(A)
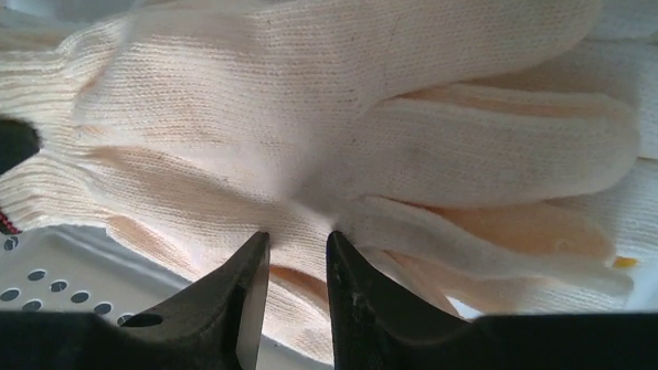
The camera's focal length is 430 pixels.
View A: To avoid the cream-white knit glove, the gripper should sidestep right.
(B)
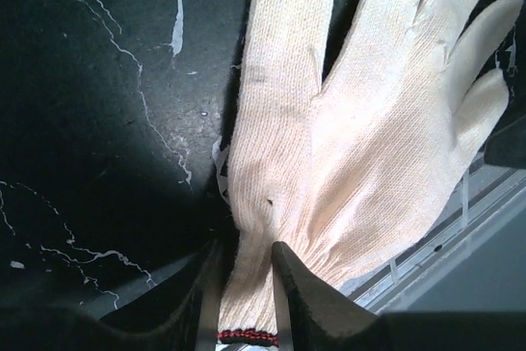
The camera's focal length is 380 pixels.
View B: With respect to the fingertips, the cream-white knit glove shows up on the right side of the frame.
